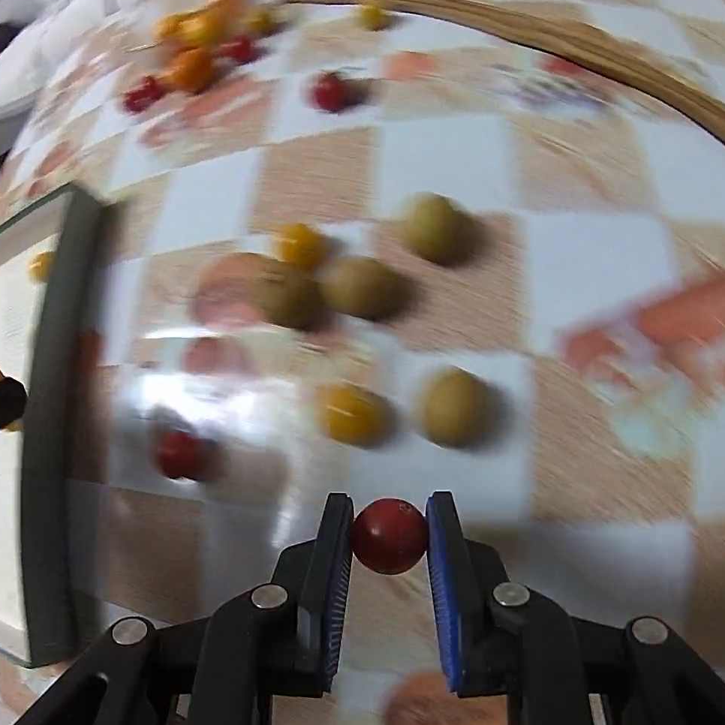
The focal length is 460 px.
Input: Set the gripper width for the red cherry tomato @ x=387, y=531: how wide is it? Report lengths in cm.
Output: 1.9 cm.
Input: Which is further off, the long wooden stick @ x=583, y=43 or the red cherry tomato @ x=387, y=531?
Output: The long wooden stick.
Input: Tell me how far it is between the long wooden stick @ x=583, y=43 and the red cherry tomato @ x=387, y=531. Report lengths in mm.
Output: 265 mm.
